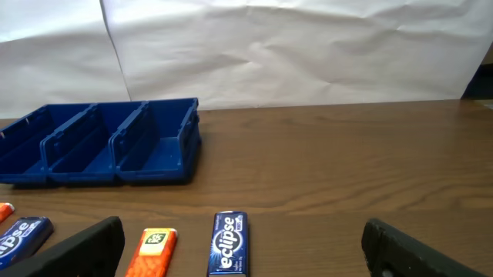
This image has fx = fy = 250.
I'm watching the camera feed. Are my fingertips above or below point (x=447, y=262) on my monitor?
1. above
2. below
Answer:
1. above
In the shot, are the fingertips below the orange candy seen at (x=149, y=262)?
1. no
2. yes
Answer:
1. no
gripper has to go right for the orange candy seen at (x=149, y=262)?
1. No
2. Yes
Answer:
1. No
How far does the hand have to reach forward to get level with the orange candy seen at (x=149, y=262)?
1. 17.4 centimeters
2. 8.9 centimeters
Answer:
2. 8.9 centimeters
